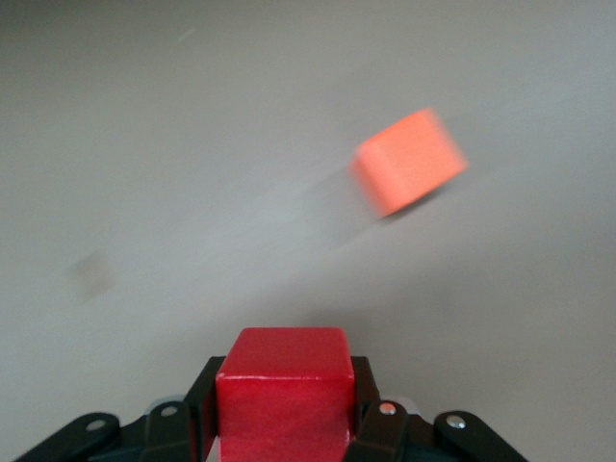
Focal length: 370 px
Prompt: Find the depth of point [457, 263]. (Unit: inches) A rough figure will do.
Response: Close to 12 inches.

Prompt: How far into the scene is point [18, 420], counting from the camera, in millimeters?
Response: The camera is 263 millimeters from point [18, 420].

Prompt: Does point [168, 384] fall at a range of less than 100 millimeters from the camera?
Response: No

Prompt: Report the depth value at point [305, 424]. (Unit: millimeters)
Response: It's 132 millimeters away.

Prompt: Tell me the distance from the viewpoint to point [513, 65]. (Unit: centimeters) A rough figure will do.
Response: 31 centimeters from the camera.

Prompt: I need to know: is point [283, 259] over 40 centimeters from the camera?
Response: No

